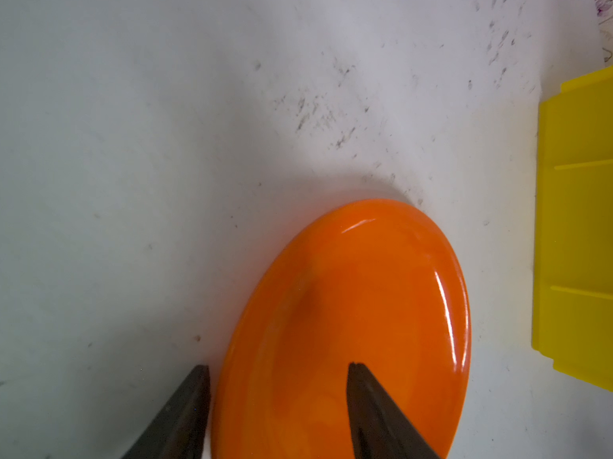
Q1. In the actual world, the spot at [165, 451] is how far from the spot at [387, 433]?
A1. about 5 centimeters

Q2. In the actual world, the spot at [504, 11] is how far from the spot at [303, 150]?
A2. about 22 centimeters

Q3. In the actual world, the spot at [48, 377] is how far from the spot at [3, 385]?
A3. about 1 centimeter

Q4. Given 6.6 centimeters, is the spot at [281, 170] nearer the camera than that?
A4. no

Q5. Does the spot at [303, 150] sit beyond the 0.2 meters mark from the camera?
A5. no

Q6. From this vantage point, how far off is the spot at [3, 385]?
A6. about 6 centimeters

